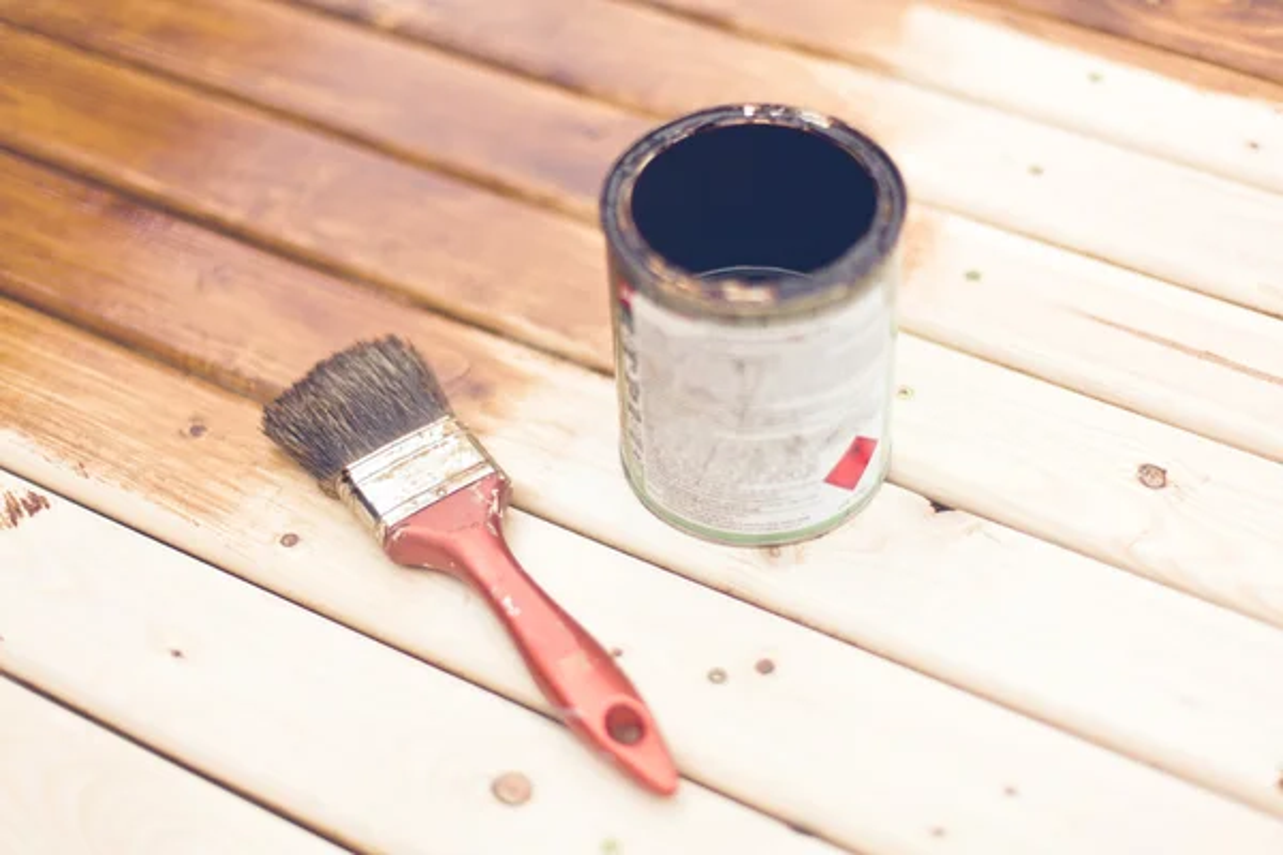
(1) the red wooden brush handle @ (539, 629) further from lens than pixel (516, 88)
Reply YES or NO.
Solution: NO
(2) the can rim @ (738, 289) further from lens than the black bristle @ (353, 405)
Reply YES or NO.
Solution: NO
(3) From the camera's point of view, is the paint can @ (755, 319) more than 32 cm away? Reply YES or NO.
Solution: YES
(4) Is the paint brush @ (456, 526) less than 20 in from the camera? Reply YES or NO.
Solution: NO
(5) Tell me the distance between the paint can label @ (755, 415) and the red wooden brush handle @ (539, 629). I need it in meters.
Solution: ~0.111 m
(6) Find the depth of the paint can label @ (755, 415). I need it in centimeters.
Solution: ~81.1 cm
